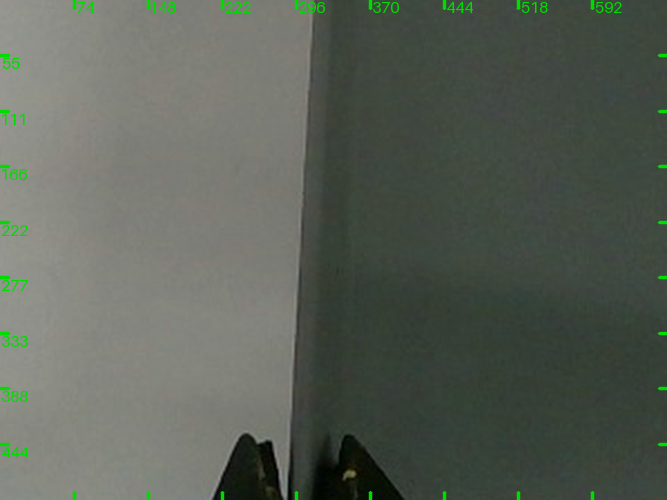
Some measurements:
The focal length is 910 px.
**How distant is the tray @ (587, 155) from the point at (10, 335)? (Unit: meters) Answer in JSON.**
{"value_m": 0.137}

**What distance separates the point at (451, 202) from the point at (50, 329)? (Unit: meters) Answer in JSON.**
{"value_m": 0.120}

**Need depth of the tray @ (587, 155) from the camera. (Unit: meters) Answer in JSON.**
{"value_m": 0.130}

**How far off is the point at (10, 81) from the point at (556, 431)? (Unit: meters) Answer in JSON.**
{"value_m": 0.175}

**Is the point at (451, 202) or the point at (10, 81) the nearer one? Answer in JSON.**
{"value": "point at (451, 202)"}

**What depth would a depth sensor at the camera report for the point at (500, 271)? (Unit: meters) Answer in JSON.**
{"value_m": 0.119}

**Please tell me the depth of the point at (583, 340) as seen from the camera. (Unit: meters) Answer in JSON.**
{"value_m": 0.118}

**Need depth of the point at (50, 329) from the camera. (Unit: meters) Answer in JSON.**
{"value_m": 0.207}

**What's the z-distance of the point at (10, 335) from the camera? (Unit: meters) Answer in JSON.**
{"value_m": 0.204}

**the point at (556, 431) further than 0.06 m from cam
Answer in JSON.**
{"value": true}

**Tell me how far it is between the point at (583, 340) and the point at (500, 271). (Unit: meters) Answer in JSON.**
{"value_m": 0.013}

